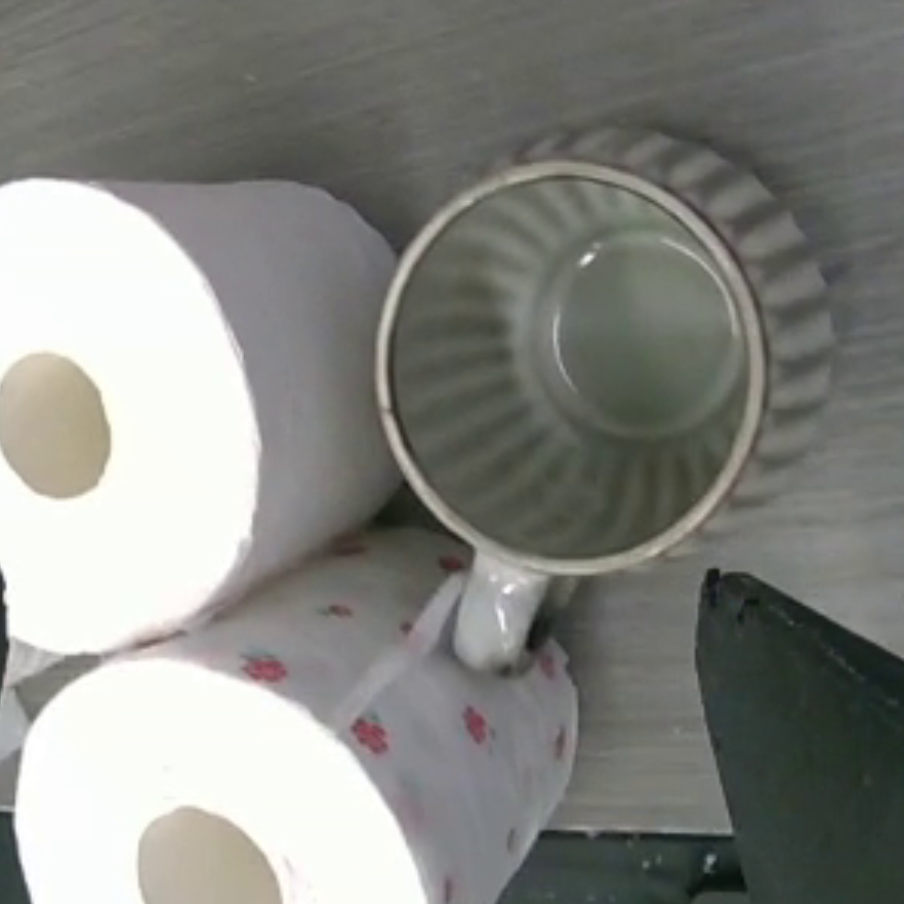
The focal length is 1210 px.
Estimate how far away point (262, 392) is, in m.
0.258
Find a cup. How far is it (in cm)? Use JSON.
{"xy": [601, 352], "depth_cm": 31.8}
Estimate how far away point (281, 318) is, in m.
0.273
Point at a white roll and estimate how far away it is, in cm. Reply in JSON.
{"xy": [281, 813], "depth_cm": 25.4}
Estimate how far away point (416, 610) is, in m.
0.304
